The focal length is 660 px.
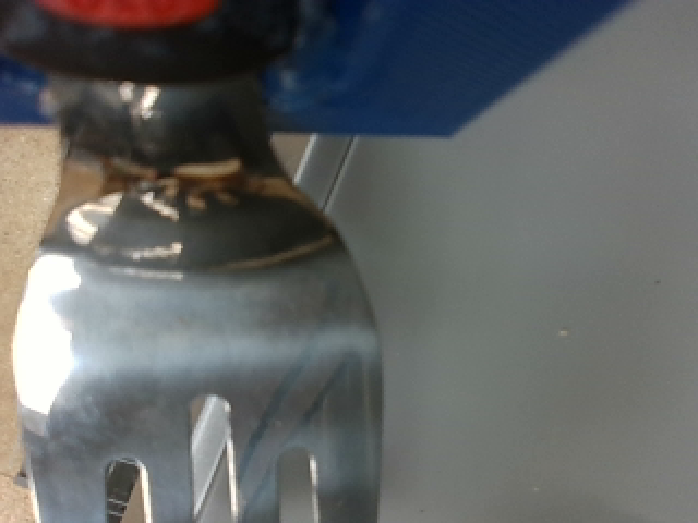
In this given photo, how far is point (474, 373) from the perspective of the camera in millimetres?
175

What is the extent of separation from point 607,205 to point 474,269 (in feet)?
0.126

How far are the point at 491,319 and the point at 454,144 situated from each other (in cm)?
4.6

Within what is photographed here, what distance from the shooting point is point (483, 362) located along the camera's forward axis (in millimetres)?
175

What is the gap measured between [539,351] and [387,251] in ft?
0.164

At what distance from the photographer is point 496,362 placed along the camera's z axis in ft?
0.575

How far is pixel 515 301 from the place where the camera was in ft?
0.568

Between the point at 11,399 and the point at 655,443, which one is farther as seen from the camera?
the point at 11,399

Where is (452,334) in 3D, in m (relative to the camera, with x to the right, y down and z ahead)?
(0.024, 0.020, 0.172)

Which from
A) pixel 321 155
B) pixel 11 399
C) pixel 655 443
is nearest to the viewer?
pixel 321 155

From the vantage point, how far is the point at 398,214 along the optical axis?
164 mm

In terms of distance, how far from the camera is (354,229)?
6.42 inches

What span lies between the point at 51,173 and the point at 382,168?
0.280 meters

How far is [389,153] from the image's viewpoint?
0.161 m

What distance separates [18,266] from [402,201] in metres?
0.300

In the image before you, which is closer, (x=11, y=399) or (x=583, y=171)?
(x=583, y=171)

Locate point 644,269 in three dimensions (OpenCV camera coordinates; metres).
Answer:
(0.075, 0.003, 0.178)

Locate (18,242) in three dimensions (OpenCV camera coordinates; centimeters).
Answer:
(-19.2, -0.9, 38.0)

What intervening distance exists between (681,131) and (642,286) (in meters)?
0.041

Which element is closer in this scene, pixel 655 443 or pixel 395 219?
pixel 395 219

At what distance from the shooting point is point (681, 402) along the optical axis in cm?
18.7

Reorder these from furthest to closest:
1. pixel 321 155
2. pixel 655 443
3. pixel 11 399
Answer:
pixel 11 399 → pixel 655 443 → pixel 321 155

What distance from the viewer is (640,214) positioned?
175 mm
